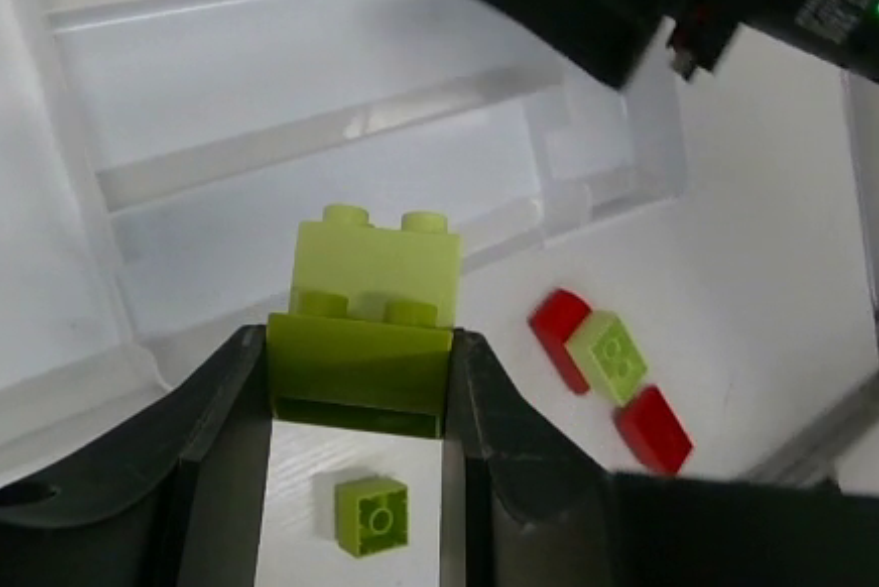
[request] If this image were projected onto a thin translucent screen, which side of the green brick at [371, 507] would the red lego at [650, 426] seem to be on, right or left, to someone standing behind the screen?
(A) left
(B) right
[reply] (A)
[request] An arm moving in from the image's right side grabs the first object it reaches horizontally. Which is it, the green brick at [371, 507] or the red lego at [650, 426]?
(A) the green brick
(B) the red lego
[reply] (B)
